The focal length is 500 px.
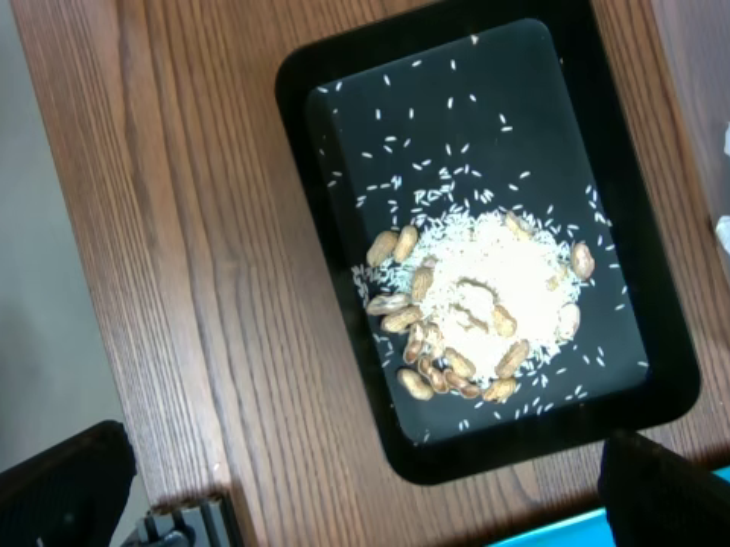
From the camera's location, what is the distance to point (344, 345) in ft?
1.091

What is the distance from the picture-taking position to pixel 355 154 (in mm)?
326

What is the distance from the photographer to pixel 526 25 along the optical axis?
31.6 cm

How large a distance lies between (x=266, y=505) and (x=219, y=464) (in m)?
0.043

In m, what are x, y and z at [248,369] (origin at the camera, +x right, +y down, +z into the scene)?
(-0.079, 0.066, 0.338)

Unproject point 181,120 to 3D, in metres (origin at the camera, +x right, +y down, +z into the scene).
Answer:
(-0.124, -0.104, 0.336)

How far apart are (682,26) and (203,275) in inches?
13.31

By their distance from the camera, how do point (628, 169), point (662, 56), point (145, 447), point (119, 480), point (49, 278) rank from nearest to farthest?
point (119, 480) < point (628, 169) < point (662, 56) < point (145, 447) < point (49, 278)

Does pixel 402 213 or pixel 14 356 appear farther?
pixel 14 356

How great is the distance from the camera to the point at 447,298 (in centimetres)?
31.6

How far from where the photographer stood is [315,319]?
0.333 metres

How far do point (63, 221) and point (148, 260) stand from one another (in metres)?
0.995

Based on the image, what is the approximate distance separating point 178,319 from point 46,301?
1.038 m

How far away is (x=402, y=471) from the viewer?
0.304 meters

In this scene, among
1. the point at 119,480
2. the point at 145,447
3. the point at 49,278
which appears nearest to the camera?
the point at 119,480

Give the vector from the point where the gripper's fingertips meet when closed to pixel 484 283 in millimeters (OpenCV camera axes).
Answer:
(76, -28, 220)

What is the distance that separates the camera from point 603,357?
319mm

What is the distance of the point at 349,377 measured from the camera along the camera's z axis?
333 millimetres

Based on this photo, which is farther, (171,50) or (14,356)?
(14,356)

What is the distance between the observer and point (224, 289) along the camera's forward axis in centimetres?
33.7

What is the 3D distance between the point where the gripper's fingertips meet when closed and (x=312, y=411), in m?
0.250

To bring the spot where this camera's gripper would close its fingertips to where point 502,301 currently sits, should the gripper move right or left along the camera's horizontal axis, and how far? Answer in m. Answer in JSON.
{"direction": "right", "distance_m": 0.088}

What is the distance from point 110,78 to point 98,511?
0.335 meters

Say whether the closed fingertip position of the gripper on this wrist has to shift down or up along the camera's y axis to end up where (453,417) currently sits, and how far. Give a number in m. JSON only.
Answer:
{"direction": "down", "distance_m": 0.062}

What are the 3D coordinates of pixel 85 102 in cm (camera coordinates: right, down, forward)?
(-19.3, -11.8, 34.1)

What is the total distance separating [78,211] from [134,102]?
0.281 ft
